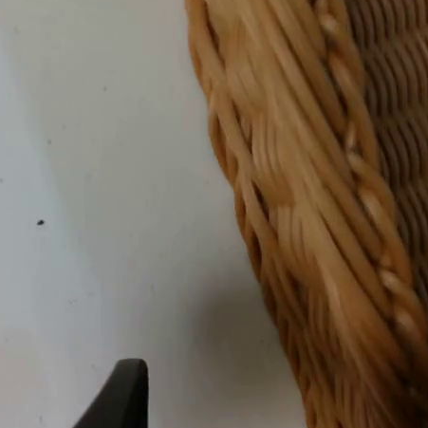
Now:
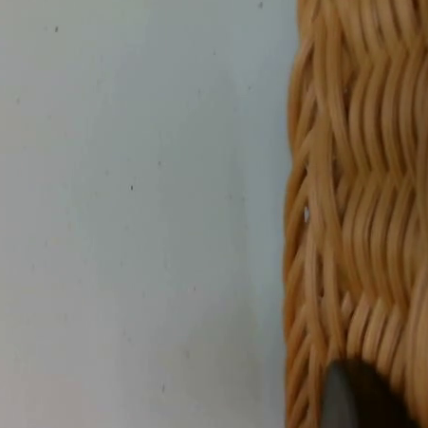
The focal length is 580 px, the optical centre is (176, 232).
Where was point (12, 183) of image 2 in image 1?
[106, 175]
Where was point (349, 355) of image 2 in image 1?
moved
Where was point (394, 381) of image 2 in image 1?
on the gripper
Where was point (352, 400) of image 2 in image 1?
on the gripper
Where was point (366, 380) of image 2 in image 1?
on the gripper
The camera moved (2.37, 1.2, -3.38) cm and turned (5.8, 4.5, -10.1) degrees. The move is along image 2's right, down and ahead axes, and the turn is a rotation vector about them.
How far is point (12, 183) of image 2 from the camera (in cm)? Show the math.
In image 1: (106, 175)
Lens distortion: small
Corrected for the turn = (106, 175) rotated by (-5.8, -4.5, 10.1) degrees = (66, 218)
Shift in x = 66 - 12 = 54 px
Pixels from centre = 66 - 176 = -110 px
Depth = (focal length * move right - pixels from centre * move ahead) / shift = (580 * 2.37 - (-110) * (-3.38)) / 54 = (1374.6 - 371.8) / 54 = 1002.8 / 54 = 18.6 cm
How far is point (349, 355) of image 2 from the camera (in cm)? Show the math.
In image 1: it moved, so can't triangulate
Estimated depth ~ 11.7 cm
